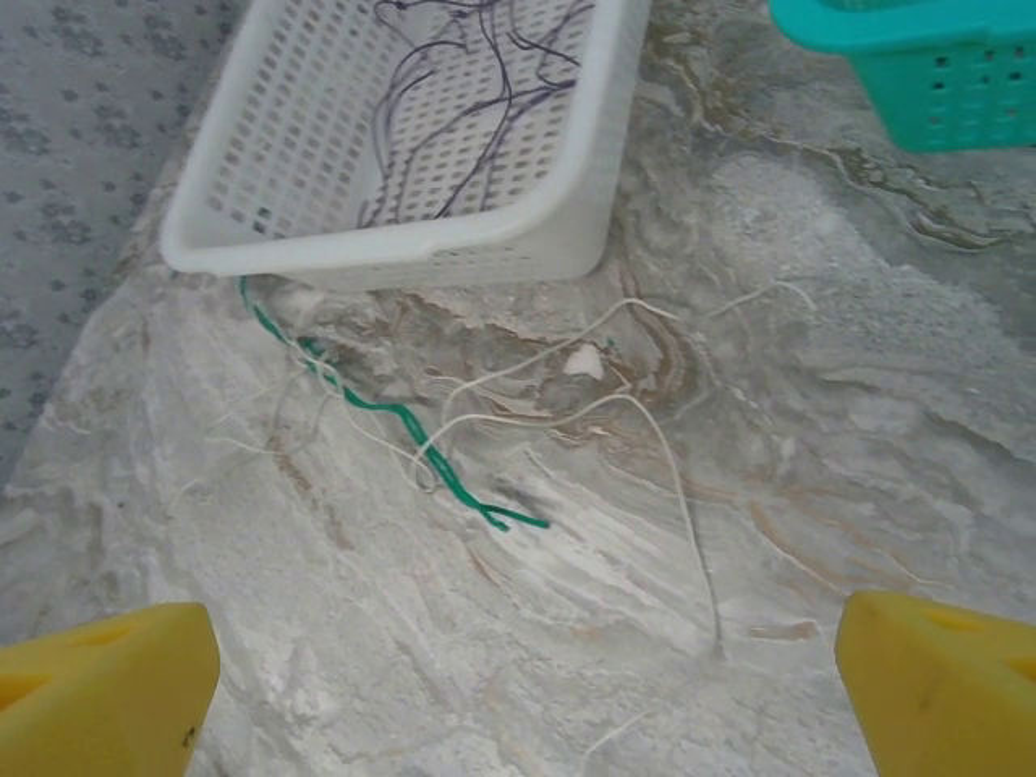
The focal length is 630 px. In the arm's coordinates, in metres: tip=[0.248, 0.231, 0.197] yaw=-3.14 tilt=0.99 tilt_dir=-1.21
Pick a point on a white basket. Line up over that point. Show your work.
White basket: pixel (423, 243)
Going straight down, the gripper lands at: (757, 665)
Offset right in the picture ≈ -0.080 m
Offset up in the picture ≈ 0.151 m
Picture right, in the arm's axes = (cos(yaw), sin(yaw)) = (cos(-3.14), sin(-3.14)) = (-1.000, -0.002)
Picture up, in the arm's axes = (-sin(yaw), cos(yaw)) = (0.002, -1.000)
Move = offset right × picture right + offset up × picture up = -0.080 × (-1.000, -0.002) + 0.151 × (0.002, -1.000) = (0.080, -0.151) m
Target = tip + move = (0.248, 0.231) + (0.080, -0.151) = (0.328, 0.080) m
Length of the move = √(0.080² + (-0.151)²) = 0.171 m
Lined up to begin with (within 0.02 m)? 0.171 ≥ 0.02, so no
